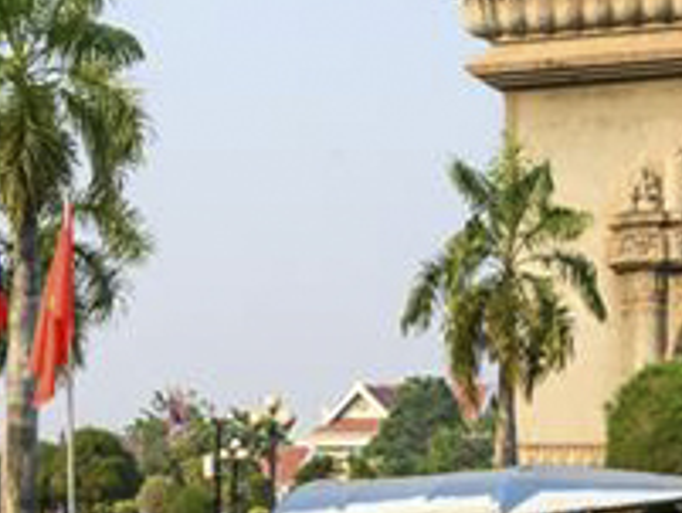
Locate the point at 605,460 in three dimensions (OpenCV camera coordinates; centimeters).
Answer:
(481, 371, 4177)

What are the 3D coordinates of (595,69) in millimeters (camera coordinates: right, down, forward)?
(5189, -3803, 47016)

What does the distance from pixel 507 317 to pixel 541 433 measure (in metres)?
8.10

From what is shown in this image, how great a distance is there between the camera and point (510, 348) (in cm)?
3898

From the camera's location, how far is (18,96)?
27.3 meters

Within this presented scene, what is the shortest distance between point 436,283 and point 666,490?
29.8m

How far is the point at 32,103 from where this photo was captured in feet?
89.3

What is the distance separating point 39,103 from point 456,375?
1400cm

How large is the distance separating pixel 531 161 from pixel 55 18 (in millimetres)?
20522

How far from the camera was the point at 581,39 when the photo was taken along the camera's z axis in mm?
47153

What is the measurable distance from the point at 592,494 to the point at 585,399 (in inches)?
1431

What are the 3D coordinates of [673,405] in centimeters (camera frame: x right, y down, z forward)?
(547, 246, 3777)

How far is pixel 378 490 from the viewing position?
1045cm

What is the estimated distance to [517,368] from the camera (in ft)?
130

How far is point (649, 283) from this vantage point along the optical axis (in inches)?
1791

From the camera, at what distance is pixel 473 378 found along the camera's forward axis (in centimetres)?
3968

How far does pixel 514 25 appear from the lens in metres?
47.8
